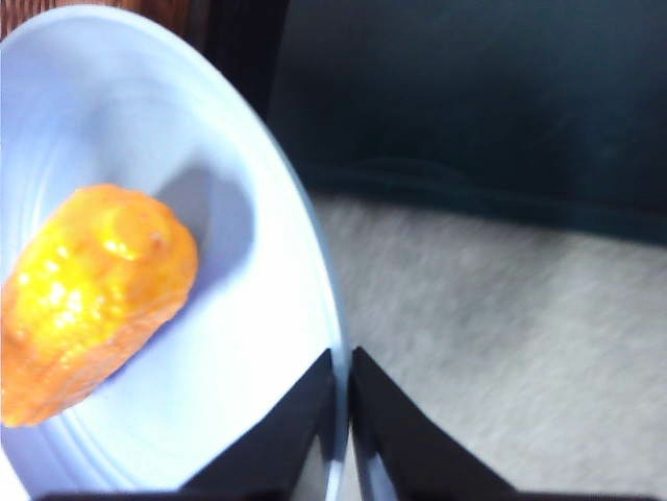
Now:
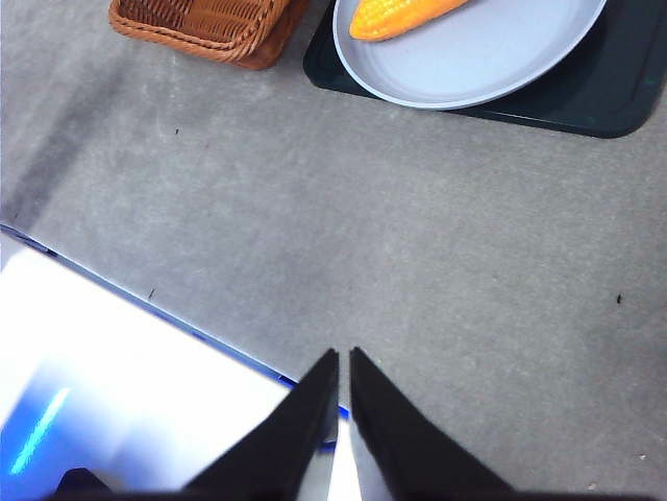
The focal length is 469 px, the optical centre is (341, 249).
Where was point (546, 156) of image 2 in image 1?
[592, 289]
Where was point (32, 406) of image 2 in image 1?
out of view
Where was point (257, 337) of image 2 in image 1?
out of view
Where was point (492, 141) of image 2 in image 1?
[493, 261]
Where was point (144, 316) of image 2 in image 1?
out of view
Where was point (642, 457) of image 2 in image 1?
out of view
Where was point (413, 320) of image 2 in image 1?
out of view
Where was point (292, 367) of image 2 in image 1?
out of view
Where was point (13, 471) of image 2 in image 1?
out of view
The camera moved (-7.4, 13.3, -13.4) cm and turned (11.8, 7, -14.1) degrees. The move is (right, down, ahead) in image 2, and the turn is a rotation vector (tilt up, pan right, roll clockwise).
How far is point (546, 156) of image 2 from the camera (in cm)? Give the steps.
Match in image 1: (592, 289)
Lens distortion: small
With the camera's turn undone = (592, 289) rotated by (-11.8, -7, 14.1) degrees = (505, 438)
Parallax in y = 438 - 156 = 282 px
Pixels from centre = 438 - 249 = 189 px
Depth = (focal length · move down - pixels from centre · move ahead) / parallax = (469 · 13.3 - 189 · (-13.4)) / 282 = (6237.7 - (-2532.6)) / 282 = 8770.3 / 282 = 31.1 cm
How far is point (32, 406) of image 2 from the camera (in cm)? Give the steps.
Match in image 1: out of view, so can't triangulate
Depth ≈ 40.4 cm
